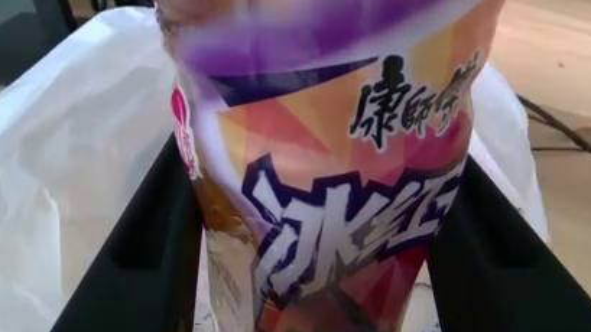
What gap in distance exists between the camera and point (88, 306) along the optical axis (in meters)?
0.071

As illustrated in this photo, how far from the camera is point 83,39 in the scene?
8.69 inches

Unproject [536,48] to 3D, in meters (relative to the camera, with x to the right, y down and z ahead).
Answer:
(0.210, -0.103, 0.419)

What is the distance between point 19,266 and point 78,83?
0.330 feet

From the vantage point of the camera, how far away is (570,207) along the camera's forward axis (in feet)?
1.137

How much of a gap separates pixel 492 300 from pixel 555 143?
0.379 metres

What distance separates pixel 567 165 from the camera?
0.383 metres

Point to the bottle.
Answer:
(334, 101)

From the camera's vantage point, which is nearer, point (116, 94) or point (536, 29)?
point (116, 94)

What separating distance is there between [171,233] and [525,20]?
41.6 cm

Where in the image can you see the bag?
[16, 217]

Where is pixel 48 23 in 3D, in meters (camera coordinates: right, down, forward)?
(-0.297, -0.171, 0.544)

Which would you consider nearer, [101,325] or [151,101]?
[101,325]

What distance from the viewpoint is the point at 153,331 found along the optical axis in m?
0.068

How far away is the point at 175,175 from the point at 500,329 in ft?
0.213

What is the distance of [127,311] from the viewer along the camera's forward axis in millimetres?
70

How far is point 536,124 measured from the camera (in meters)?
0.424

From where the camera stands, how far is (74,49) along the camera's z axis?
0.718ft
